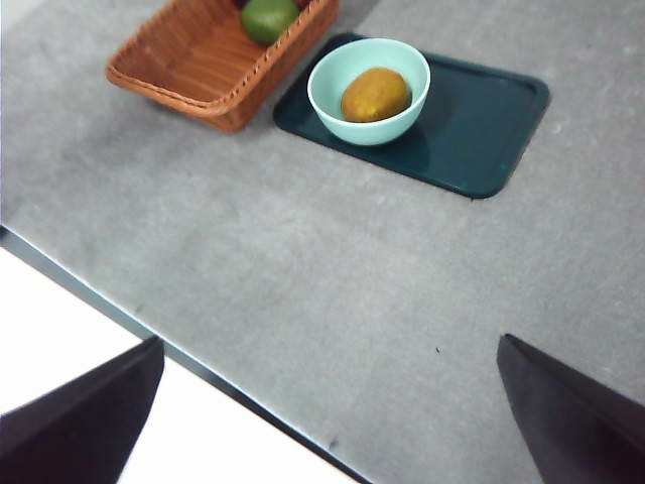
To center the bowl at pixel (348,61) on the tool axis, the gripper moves 19 mm right and 75 mm up.
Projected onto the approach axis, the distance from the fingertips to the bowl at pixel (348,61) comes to 415 mm.
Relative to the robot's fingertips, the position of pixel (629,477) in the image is lower.
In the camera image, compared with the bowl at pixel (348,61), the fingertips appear lower.
